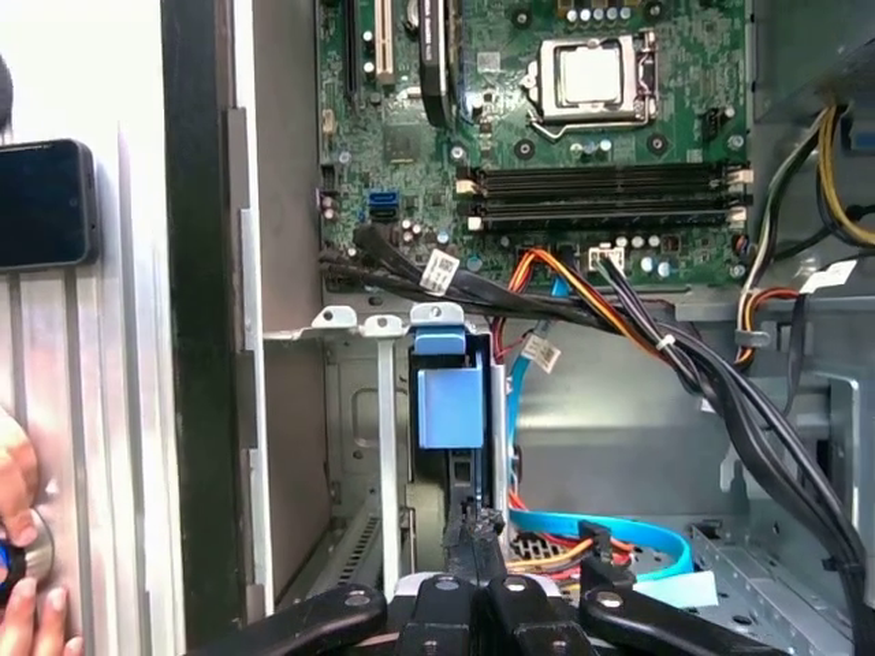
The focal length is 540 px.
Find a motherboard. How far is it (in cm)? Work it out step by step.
Pixel: (494, 129)
Endpoints: (320, 144), (745, 144)
Span in pixels = 745 - 320 = 425 px
Actual span ~ 24.2 cm
Distance = focal length * actual span / span in pixels = 540 * 24.2 / 425 = 30.7 cm
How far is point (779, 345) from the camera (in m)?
0.27
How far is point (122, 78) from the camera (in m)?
0.34
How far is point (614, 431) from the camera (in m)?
0.33
